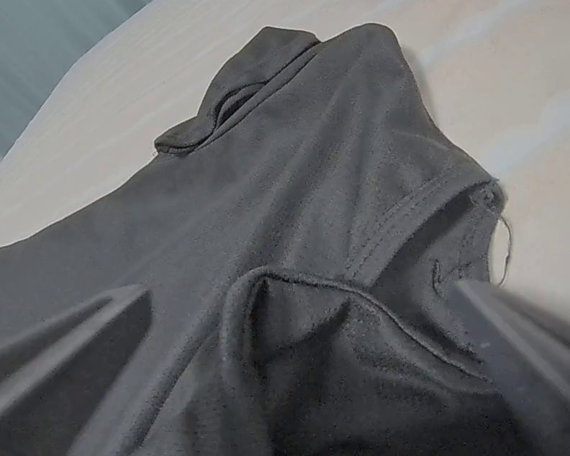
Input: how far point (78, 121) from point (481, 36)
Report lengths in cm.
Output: 57.7 cm
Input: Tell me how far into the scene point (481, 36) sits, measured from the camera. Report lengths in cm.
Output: 15.5 cm
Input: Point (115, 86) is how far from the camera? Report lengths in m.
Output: 0.523 m
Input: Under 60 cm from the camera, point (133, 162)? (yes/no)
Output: yes
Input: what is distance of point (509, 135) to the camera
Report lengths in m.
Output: 0.126 m
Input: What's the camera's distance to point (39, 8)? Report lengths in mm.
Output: 1288 mm
